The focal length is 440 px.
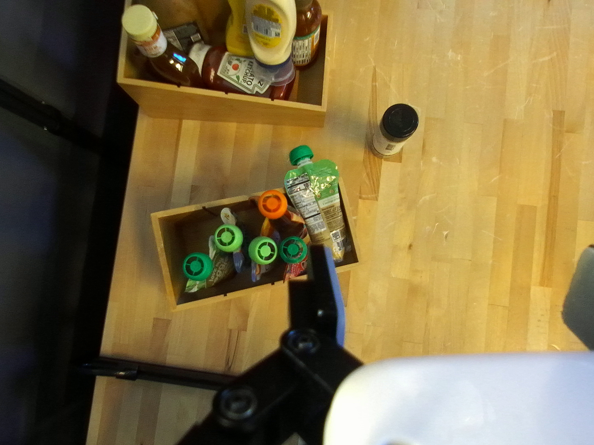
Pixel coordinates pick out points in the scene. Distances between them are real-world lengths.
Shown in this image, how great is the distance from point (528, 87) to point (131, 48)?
56.9 centimetres

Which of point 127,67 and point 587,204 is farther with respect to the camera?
point 587,204

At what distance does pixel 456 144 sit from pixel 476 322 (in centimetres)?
26.1

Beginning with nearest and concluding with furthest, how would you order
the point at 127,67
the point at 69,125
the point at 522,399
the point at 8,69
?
the point at 522,399 < the point at 127,67 < the point at 8,69 < the point at 69,125

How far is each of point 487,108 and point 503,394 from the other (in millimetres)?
670

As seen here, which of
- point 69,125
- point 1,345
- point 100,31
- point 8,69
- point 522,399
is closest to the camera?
point 522,399

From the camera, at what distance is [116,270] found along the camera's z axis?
0.639m

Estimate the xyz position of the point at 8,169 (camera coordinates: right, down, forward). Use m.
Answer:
(-0.434, -0.079, 0.631)

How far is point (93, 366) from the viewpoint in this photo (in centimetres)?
60.2

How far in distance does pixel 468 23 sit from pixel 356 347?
0.515 metres

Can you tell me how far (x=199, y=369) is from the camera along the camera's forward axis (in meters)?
0.621

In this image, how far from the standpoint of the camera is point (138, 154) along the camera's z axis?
0.660 m

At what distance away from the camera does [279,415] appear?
0.319 feet

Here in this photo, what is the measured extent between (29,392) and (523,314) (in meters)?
0.814

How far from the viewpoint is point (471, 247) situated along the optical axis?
0.640 m

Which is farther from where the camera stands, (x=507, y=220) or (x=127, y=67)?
(x=507, y=220)

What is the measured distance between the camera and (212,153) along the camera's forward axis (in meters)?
0.660

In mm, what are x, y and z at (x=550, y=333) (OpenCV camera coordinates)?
(352, 155, 622)

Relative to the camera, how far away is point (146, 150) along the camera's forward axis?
66.1 centimetres

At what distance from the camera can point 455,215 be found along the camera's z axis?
647 mm

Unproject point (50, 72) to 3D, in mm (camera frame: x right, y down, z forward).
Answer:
(-408, -248, 701)

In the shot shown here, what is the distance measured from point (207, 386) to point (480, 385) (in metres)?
0.593
